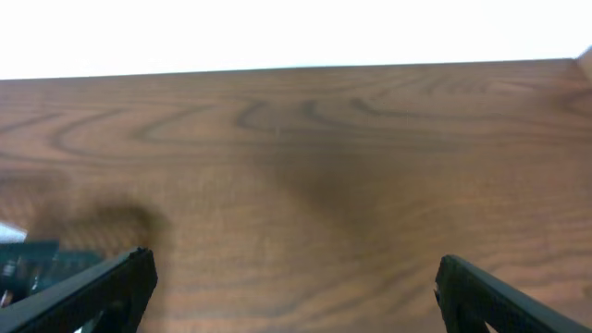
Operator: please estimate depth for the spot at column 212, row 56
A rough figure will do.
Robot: About 0.42 meters
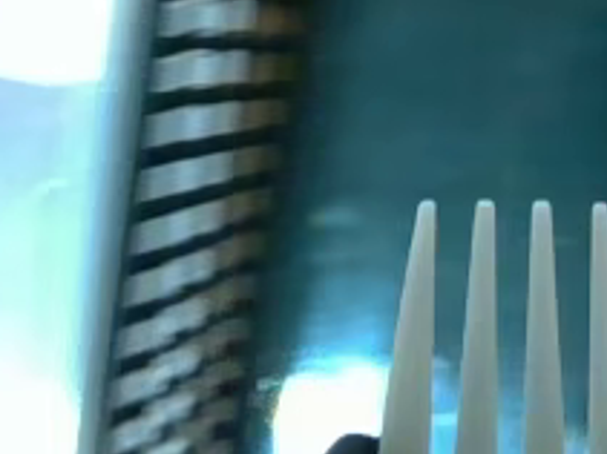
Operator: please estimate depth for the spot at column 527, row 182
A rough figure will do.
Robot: About 0.25 meters
